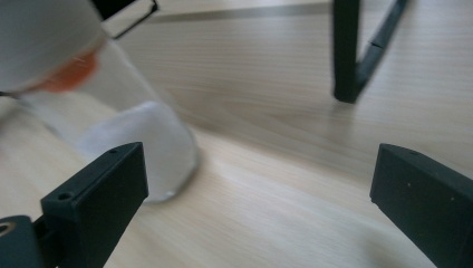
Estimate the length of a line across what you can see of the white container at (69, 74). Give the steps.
Physical size ~ 5.1 cm
Opposite edges: (58, 136), (122, 53)
Size in the image = sqrt((122 - 58)**2 + (136 - 53)**2) = 105 px
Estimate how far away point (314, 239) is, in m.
0.122
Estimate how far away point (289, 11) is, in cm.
30.7
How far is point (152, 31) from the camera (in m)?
0.425
